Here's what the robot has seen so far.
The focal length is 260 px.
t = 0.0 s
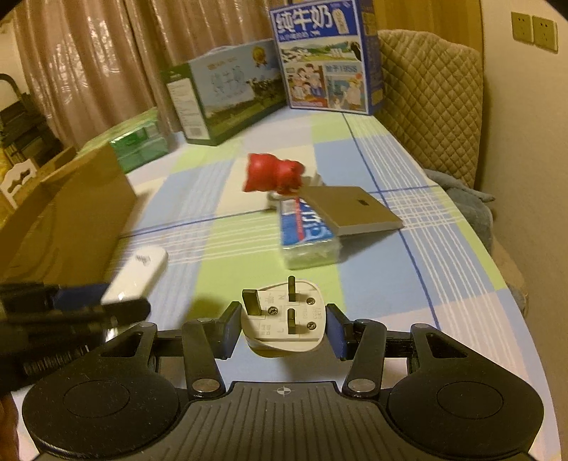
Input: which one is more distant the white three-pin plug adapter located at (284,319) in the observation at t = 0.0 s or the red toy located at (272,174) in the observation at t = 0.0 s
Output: red toy
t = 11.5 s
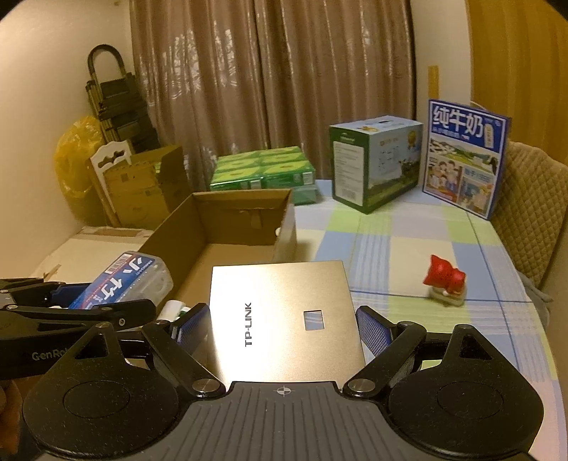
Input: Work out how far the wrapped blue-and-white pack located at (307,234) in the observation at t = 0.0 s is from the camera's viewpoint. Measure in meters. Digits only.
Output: 0.251
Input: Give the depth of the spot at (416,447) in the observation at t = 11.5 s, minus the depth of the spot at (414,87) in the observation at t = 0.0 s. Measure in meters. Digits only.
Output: -0.511
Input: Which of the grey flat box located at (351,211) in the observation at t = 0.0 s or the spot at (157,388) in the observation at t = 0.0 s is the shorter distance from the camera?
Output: spot at (157,388) in the observation at t = 0.0 s
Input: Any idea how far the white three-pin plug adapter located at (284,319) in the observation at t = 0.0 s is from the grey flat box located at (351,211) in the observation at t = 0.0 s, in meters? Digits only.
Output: 0.167
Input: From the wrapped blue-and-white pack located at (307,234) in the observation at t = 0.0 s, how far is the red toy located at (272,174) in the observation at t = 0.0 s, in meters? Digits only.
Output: 0.092
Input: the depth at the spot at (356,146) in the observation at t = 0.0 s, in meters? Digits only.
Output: 0.424
